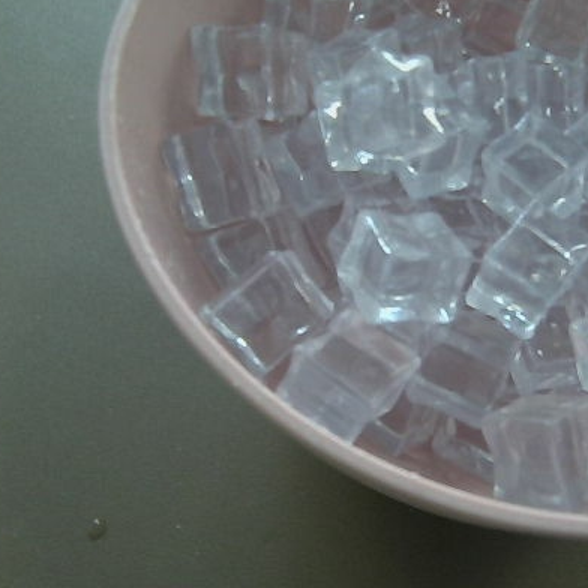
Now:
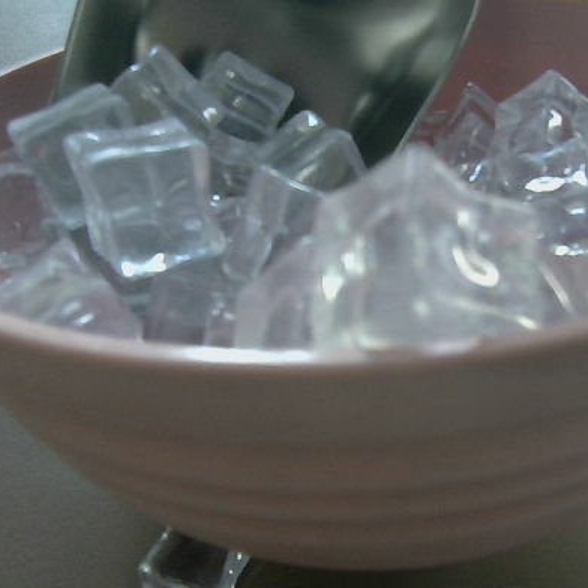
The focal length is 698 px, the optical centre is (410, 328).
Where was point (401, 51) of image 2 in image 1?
out of view
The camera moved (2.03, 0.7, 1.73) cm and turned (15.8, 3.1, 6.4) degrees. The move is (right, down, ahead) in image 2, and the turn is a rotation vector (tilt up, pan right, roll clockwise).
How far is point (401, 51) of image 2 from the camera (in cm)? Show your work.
Same point in image 1: out of view, so can't triangulate
Depth ≈ 19.1 cm
